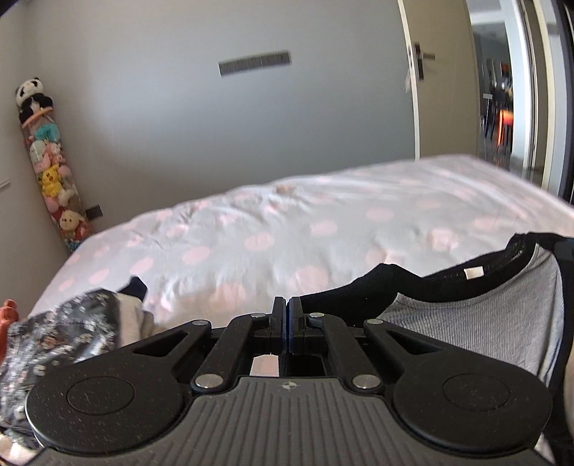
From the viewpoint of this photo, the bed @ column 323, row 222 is 0.65m away.
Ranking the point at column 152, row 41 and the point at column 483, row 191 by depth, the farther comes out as the point at column 152, row 41.
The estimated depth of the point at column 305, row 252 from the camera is 0.55m.
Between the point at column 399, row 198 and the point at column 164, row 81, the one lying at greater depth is the point at column 164, row 81.
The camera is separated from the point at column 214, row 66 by 1.32m.
